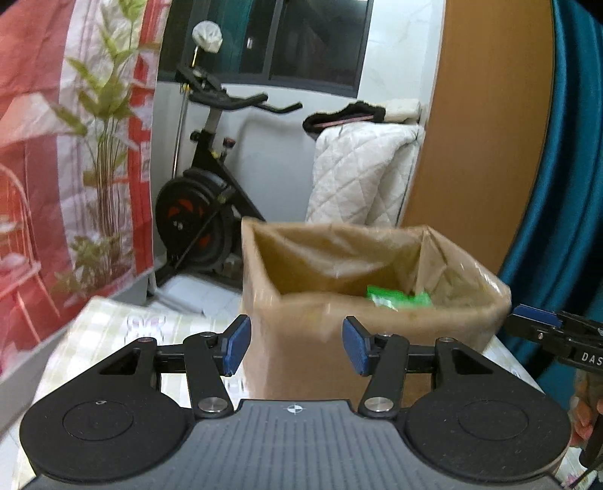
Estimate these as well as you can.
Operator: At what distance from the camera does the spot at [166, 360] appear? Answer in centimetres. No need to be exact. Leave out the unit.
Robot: 9
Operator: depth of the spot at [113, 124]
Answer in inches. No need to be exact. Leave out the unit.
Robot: 27
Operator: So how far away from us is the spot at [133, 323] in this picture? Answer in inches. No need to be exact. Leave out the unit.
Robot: 18
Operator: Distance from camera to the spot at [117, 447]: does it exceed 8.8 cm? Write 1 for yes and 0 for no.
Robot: 0
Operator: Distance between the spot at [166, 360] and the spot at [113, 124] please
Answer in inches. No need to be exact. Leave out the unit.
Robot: 37
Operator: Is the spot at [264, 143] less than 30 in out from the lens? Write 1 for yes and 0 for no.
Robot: 0
